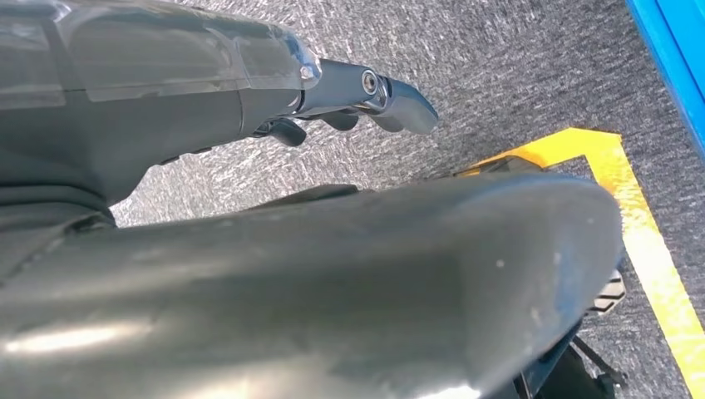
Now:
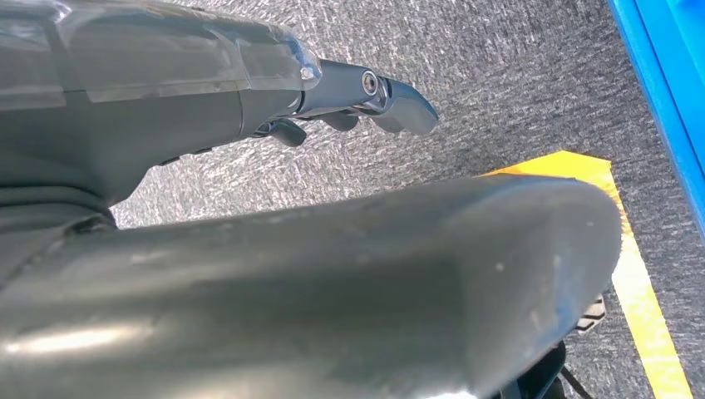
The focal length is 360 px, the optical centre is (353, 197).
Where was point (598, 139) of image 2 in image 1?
[606, 113]
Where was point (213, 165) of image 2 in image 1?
[221, 168]
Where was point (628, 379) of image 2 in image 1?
[653, 360]
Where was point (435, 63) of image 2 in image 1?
[435, 49]
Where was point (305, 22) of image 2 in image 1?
[304, 18]
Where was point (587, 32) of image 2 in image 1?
[588, 5]
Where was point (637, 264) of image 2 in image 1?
[655, 239]
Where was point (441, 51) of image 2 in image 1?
[441, 37]
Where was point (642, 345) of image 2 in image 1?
[666, 324]
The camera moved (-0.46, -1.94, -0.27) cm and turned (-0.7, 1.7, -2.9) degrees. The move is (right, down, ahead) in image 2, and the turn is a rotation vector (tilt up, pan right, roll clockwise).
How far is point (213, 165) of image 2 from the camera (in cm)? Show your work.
Match in image 1: (221, 168)
Lens distortion: small
Without the rotation = (221, 168) rotated by (0.7, -1.7, 2.9) degrees = (210, 156)
Disparity in y = 156 - 165 = -9 px, too small to triangulate
Estimated depth ~ 78.9 cm
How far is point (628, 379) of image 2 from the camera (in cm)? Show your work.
Match in image 1: (653, 360)
Lens distortion: small
Without the rotation = (653, 360) rotated by (0.7, -1.7, 2.9) degrees = (626, 365)
Disparity in y = 365 - 379 = -14 px
Pixels from centre = 365 - 197 = 168 px
Depth = (focal length * move down - pixels from centre * move ahead) / disparity = (360 * (-1.94) - 168 * (-0.27)) / (-14) = (-698.4 - (-45.36)) / (-14) = -653.04 / (-14) = 46.6 cm
